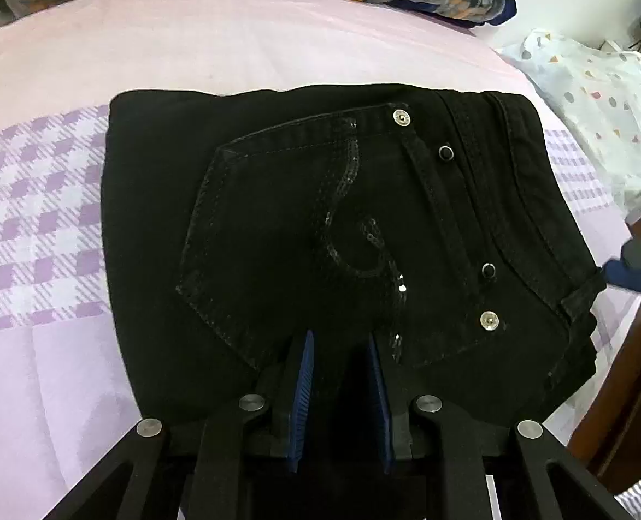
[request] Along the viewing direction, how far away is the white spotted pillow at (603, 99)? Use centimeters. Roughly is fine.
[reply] About 60 cm
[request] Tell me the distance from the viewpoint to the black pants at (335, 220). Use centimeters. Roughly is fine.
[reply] About 15 cm
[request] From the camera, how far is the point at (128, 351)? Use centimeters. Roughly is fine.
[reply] About 12 cm
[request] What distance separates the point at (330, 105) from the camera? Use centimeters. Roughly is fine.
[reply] About 17 cm
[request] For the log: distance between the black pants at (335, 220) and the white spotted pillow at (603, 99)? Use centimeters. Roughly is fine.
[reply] About 98 cm
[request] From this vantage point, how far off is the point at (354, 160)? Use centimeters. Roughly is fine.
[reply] About 16 cm
